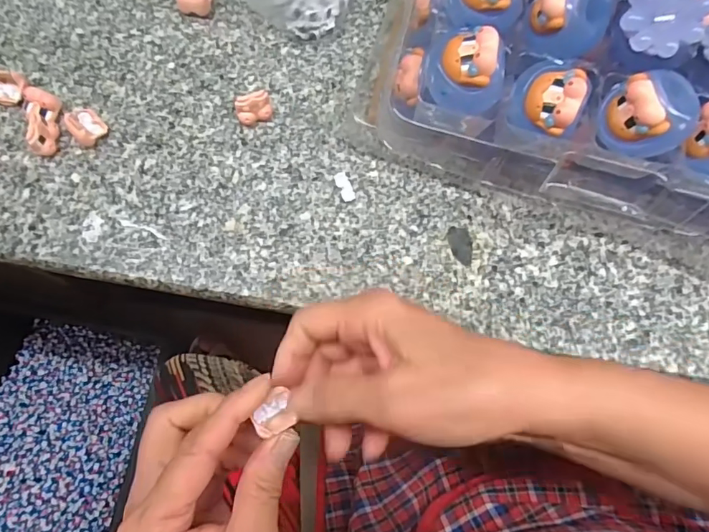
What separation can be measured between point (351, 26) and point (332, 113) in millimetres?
74

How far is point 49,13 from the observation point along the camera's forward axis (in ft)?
1.090

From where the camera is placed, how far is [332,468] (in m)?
0.445

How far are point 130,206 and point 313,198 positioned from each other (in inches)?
4.70

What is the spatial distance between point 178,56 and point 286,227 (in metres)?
0.152

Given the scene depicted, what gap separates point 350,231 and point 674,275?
0.212 meters

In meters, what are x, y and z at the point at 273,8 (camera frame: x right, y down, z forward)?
(-0.059, -0.185, 0.338)

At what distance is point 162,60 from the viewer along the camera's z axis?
1.082 feet

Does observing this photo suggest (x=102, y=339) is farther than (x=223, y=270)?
Yes

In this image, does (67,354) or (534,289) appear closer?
(534,289)

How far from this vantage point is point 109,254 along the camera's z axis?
0.292 metres

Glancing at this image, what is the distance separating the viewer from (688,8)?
0.232 metres

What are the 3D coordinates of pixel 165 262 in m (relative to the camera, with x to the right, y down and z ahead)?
(-0.120, -0.003, 0.293)

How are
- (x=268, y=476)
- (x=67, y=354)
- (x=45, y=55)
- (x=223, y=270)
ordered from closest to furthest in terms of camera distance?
(x=268, y=476)
(x=223, y=270)
(x=45, y=55)
(x=67, y=354)

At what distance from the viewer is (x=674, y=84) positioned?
0.781 feet

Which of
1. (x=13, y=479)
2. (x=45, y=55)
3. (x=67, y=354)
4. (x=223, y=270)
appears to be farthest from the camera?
(x=67, y=354)

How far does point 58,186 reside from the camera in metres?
0.300

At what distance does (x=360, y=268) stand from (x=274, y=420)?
0.109 meters

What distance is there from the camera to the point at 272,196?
310mm

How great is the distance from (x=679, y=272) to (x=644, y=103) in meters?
0.139

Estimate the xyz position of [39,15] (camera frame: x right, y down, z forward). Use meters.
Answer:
(-0.228, -0.181, 0.331)

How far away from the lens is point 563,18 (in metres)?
0.246

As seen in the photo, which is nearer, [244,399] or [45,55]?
[244,399]
